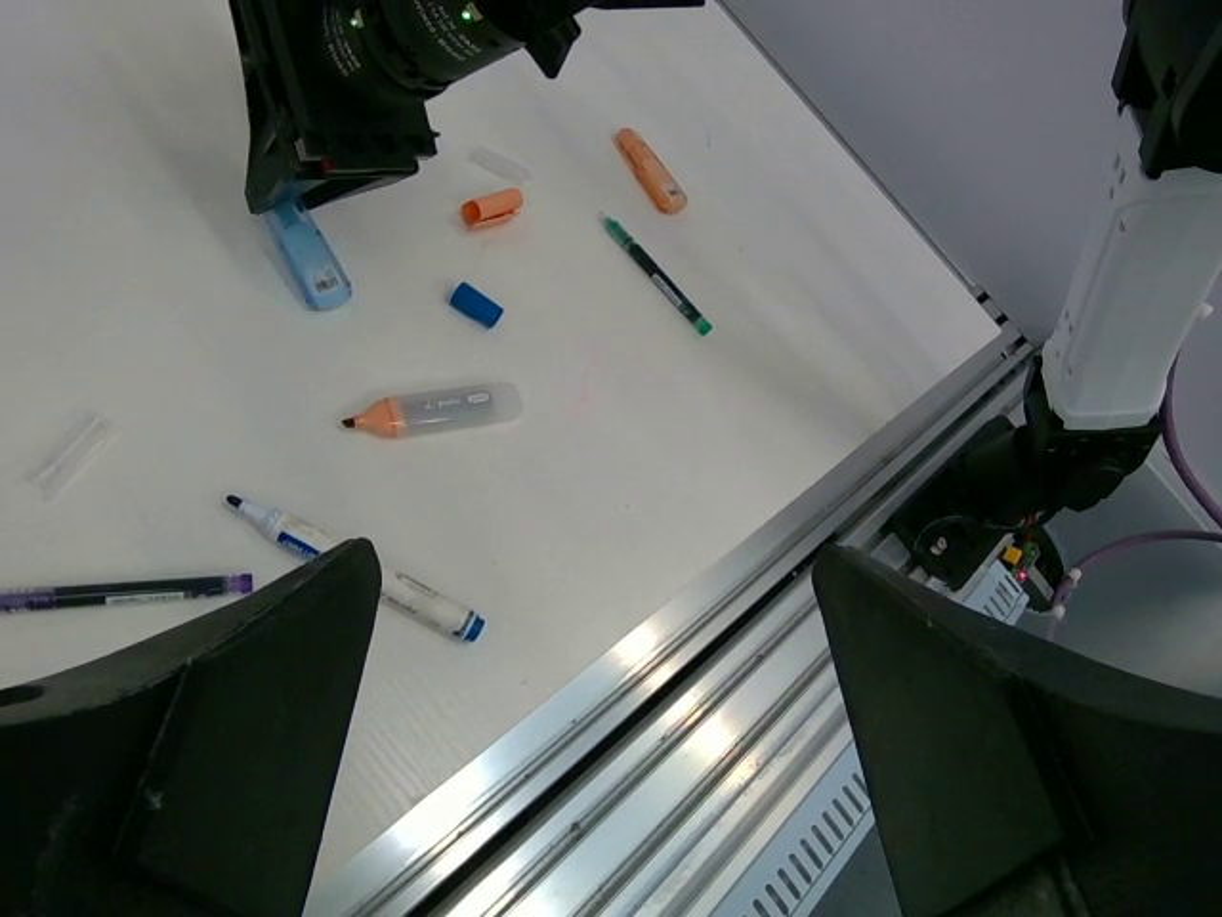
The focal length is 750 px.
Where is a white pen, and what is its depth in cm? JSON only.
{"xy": [421, 600], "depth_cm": 36.8}
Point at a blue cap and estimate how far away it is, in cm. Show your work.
Location: (476, 302)
Edge pixels: (453, 291), (497, 320)
Size in pixels = √((497 − 453)² + (320 − 291)²) = 53 px
Actual size ≈ 3.3 cm
Depth = focal length × actual size / size in pixels = 750 × 3.3 / 53 = 46.7 cm
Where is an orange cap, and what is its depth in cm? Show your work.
Location: (491, 205)
Edge pixels: (463, 217), (524, 200)
Size in pixels = √((524 − 463)² + (217 − 200)²) = 63 px
Actual size ≈ 4.5 cm
Depth = focal length × actual size / size in pixels = 750 × 4.5 / 63 = 53.6 cm
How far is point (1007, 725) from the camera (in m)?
0.078
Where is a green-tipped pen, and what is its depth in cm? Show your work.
Location: (657, 276)
Edge pixels: (604, 216), (709, 333)
Size in pixels = √((709 − 604)² + (333 − 216)²) = 157 px
Actual size ≈ 11.9 cm
Depth = focal length × actual size / size in pixels = 750 × 11.9 / 157 = 56.8 cm
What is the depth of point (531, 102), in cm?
59.1
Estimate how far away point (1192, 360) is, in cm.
71.7
